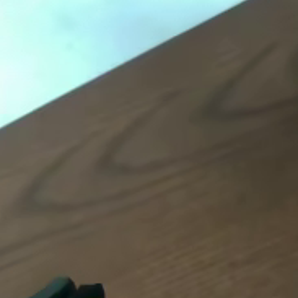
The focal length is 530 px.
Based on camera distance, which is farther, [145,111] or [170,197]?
[145,111]

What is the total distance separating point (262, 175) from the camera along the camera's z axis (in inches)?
17.87

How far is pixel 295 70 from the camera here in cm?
48.3

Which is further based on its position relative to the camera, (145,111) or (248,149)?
(145,111)

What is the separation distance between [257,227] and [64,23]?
0.839 feet

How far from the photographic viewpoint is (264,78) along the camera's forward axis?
0.493m

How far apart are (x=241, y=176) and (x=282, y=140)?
4.8 centimetres

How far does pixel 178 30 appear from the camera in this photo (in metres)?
0.550

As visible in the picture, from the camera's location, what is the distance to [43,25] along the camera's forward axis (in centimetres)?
49.9

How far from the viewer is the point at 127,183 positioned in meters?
0.506

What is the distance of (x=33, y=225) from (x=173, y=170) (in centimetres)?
14.3

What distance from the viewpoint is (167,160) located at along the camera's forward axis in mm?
499

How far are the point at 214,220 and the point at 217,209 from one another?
0.40 inches

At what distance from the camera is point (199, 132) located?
0.498m

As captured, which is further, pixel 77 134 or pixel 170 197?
pixel 77 134

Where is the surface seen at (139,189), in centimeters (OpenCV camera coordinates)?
(-0.7, 3.7, 49.8)

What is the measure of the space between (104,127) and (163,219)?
0.121 m

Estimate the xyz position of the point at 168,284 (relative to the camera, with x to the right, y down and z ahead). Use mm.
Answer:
(18, 112, 449)

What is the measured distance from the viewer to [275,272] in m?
0.415

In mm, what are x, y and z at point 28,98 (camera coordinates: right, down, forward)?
(-120, -53, 573)

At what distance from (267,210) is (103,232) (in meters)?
0.151
